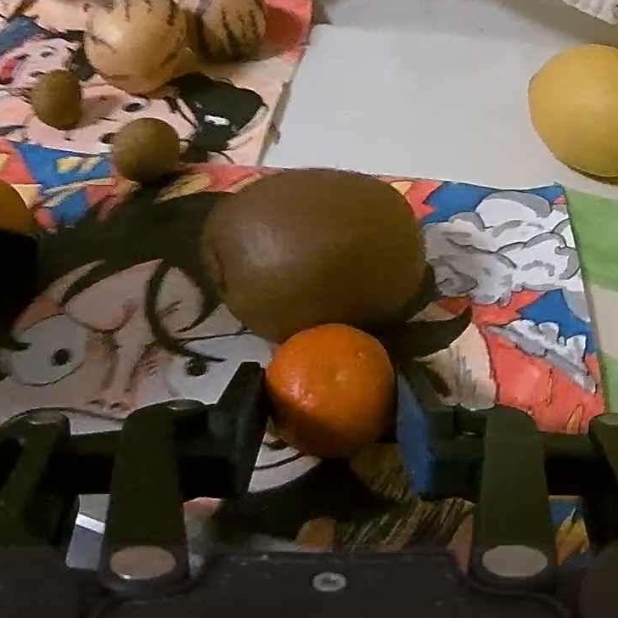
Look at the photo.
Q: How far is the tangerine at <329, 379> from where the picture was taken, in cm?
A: Approximately 13.3 cm.
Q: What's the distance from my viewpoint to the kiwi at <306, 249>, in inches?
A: Approximately 6.6 in.
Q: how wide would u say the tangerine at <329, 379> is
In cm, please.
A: Approximately 2.7 cm.
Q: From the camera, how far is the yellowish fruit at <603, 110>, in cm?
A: Approximately 23.4 cm.
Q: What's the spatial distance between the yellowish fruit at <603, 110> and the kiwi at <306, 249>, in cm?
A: Approximately 14.3 cm.
